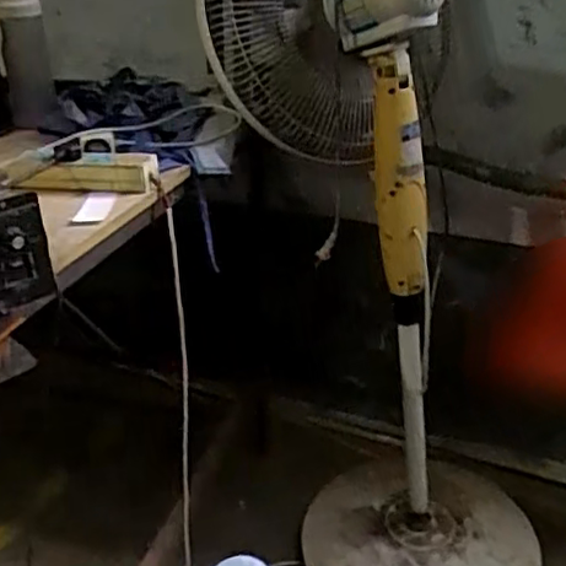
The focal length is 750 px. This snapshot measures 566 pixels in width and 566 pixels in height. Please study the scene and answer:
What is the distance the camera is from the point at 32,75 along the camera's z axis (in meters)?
1.15

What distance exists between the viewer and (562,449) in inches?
52.80

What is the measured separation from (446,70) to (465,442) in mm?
706

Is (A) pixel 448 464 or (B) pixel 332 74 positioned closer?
(B) pixel 332 74

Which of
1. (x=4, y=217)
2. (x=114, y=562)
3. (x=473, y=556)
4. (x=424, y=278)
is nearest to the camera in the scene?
(x=4, y=217)

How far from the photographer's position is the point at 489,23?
1.06 meters

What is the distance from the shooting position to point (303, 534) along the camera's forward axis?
1.24m

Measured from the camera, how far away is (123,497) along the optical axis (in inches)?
57.30

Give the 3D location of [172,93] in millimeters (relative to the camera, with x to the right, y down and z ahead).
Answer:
(-164, -282, 1099)

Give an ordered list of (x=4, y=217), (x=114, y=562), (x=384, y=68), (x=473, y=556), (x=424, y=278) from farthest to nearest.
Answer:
(x=114, y=562) → (x=473, y=556) → (x=424, y=278) → (x=384, y=68) → (x=4, y=217)

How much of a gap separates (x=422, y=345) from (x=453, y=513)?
323 mm

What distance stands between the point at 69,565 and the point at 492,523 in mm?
725

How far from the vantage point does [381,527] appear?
123.9 cm

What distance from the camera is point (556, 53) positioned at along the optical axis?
3.558ft

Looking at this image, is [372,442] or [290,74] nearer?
[290,74]

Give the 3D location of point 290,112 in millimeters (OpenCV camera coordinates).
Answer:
(10, -229, 987)

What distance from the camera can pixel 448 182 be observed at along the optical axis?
1.19 meters

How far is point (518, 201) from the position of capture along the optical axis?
1191mm

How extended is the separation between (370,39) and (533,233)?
475 mm

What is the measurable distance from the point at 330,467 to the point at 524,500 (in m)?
0.36

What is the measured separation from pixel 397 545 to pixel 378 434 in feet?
0.92

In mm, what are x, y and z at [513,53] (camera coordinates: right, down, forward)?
(349, -347, 1101)

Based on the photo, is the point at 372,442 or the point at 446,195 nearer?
the point at 446,195
